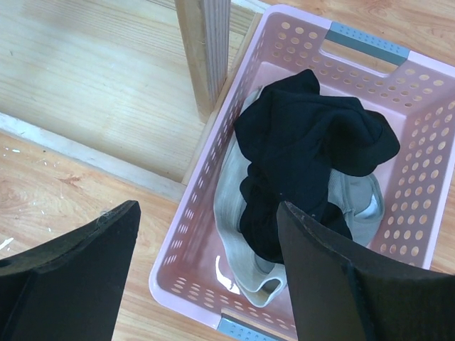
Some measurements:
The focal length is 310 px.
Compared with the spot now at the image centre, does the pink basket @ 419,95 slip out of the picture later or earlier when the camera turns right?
Later.
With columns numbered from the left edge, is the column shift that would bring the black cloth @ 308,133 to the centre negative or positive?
Negative.
